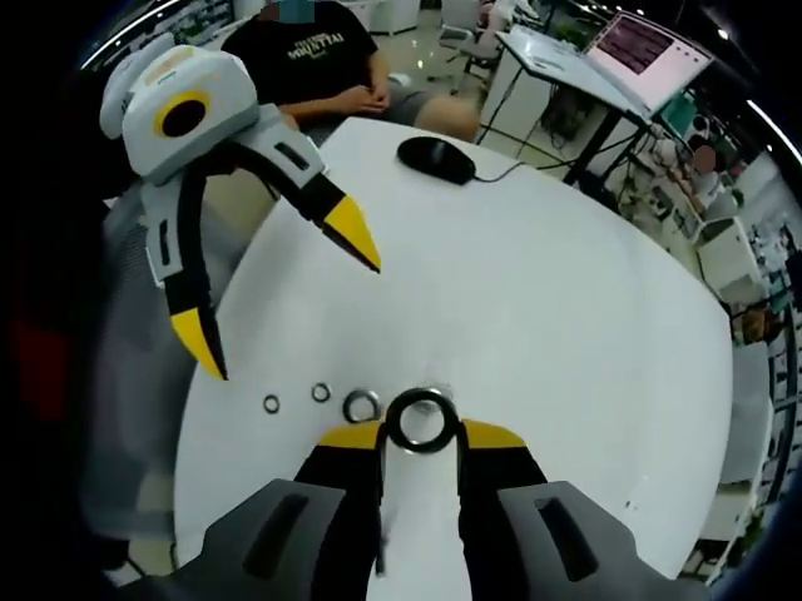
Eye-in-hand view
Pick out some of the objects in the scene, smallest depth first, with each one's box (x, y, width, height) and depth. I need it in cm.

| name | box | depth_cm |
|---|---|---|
| white desk | [175, 119, 557, 457] | 27.6 |
| black computer mouse | [397, 136, 79, 49] | 31.0 |

